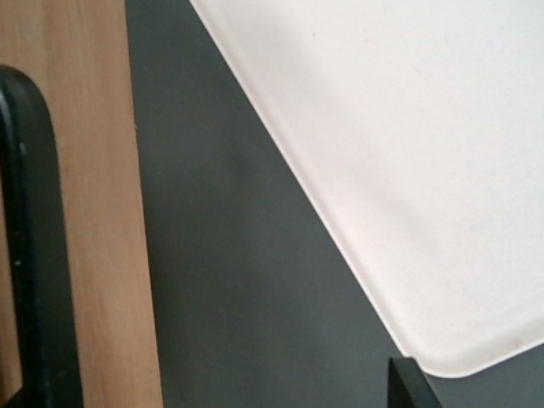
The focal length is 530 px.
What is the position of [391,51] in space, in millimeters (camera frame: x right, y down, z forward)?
(79, -102, 349)

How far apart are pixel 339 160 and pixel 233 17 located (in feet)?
0.421

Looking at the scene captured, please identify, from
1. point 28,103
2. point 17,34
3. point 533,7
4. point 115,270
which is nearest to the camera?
point 28,103

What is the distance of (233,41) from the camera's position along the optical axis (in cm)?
37.7

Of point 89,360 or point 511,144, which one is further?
point 511,144

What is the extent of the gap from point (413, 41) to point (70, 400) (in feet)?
1.002

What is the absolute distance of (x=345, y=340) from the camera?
384 mm

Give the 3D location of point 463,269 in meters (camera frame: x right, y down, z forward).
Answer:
(0.127, 0.043, 0.353)

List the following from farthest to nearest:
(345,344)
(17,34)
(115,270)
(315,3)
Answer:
(345,344), (315,3), (115,270), (17,34)

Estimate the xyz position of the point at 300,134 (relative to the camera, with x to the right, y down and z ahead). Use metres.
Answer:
(0.020, -0.049, 0.373)

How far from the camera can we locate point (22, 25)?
0.563 ft

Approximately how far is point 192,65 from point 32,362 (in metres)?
0.311

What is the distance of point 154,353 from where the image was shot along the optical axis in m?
0.220

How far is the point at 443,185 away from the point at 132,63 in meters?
0.247

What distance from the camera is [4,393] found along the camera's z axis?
14.3cm

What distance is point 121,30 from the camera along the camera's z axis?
0.755ft

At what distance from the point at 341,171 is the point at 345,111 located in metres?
0.042

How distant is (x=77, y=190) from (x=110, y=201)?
21mm

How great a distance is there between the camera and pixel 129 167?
22.3 cm

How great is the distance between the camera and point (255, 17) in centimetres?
37.1

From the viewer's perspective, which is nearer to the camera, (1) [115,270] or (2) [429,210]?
(1) [115,270]

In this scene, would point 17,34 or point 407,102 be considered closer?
point 17,34

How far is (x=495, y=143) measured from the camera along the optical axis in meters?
0.338
